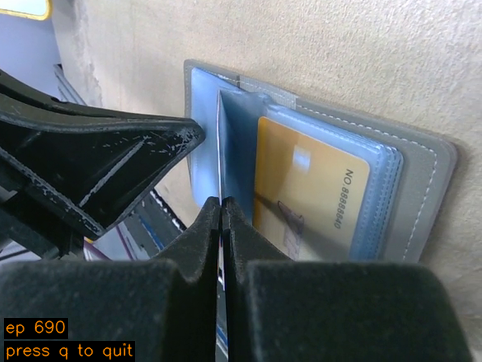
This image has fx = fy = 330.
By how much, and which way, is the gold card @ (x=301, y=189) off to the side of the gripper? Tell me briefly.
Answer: Estimate: 3.3 cm to the right.
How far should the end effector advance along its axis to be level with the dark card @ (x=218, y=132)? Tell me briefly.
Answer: Close to 4.5 cm.
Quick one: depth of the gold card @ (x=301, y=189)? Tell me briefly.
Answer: The depth is 13.3 cm.
